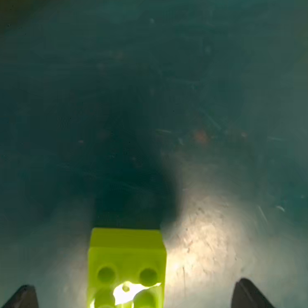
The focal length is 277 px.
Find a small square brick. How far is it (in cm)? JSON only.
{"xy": [126, 249], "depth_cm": 10.5}
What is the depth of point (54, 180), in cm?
12.4
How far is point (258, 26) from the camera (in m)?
0.122
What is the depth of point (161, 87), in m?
0.122
